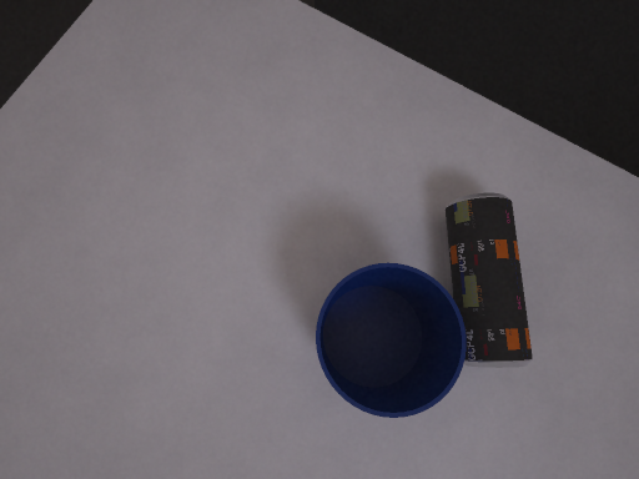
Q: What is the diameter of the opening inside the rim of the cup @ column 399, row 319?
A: 9 cm
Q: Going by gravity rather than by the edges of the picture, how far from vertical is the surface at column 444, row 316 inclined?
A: 1 deg
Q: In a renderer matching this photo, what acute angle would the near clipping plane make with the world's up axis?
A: 78 deg
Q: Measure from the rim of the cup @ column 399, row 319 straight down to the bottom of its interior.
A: 9 cm
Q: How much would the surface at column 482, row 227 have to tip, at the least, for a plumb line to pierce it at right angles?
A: 19 deg
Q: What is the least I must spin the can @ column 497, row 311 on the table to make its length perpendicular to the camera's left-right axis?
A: 2 deg
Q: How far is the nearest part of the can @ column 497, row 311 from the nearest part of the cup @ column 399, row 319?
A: 2 cm
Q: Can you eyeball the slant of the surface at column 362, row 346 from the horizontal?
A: 0 deg
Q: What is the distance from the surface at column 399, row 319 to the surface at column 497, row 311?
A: 8 cm
